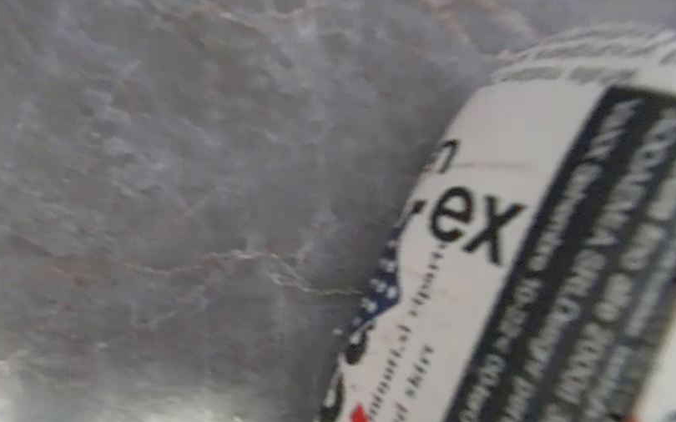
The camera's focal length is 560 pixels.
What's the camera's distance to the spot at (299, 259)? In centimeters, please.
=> 12.2 cm
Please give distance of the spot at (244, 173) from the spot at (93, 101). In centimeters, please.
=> 3.1 cm
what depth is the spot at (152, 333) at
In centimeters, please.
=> 11.1 cm
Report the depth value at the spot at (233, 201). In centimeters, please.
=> 11.4 cm
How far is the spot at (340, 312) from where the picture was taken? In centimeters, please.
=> 12.7 cm
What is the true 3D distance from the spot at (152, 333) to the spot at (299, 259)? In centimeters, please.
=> 3.4 cm
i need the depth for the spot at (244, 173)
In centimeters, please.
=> 11.5 cm
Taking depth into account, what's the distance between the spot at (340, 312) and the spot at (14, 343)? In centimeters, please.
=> 6.8 cm
